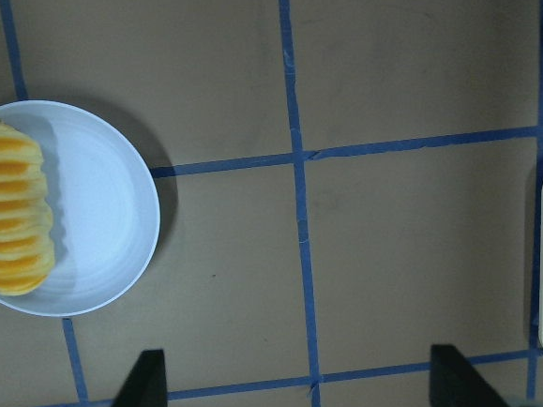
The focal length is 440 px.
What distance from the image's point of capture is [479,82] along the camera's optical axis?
0.41m

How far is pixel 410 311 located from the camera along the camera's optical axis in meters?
0.46

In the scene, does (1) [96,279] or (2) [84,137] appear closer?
(2) [84,137]

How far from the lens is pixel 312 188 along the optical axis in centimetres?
42.5

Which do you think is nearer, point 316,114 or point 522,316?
point 316,114

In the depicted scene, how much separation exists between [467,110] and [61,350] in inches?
18.54

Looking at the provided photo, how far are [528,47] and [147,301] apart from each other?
0.44 m

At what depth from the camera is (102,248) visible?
424mm

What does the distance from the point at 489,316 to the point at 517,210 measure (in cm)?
11.6

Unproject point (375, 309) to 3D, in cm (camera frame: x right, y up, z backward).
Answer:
(10.8, -11.0, -45.7)

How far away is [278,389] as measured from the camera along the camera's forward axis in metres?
0.47

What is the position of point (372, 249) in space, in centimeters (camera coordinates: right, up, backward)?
(10.2, -4.7, -44.2)

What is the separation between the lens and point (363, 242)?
1.444ft

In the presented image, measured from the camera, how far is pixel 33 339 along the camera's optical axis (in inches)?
17.47

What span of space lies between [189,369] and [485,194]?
0.35 meters

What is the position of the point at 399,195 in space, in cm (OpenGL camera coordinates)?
(12.6, 0.8, -43.2)

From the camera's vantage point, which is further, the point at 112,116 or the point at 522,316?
the point at 522,316

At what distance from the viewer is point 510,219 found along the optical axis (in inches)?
17.48

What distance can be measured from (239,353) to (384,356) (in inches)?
6.06

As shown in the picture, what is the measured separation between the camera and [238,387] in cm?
46.7

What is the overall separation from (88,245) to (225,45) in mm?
231
